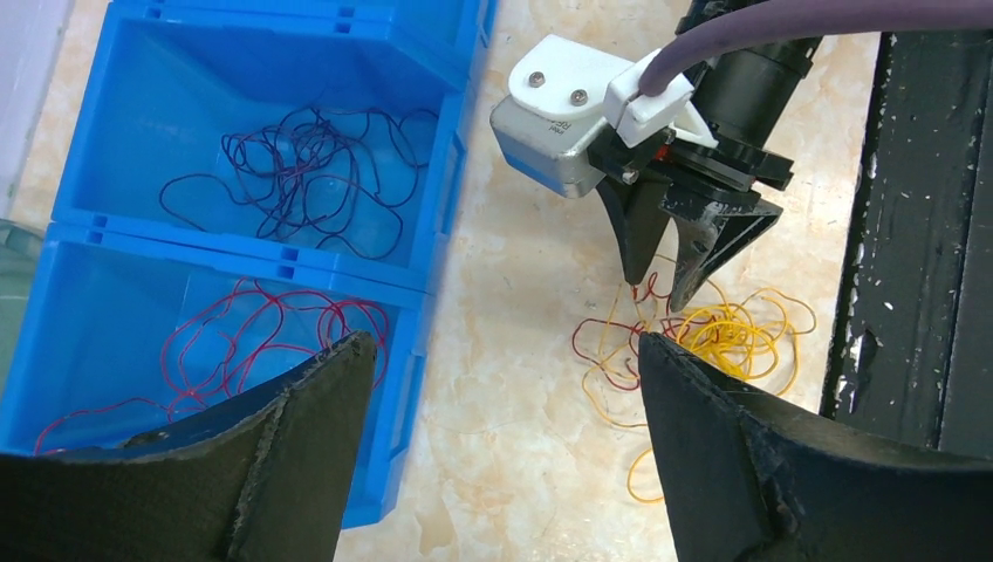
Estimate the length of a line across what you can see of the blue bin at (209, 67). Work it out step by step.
True size ≈ 25.1 cm
Opposite edges: (90, 75), (465, 147)
Size in pixels = √((465 - 90)² + (147 - 75)²) = 382 px
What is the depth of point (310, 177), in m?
0.415
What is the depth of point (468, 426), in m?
0.377
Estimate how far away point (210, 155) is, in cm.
40.9
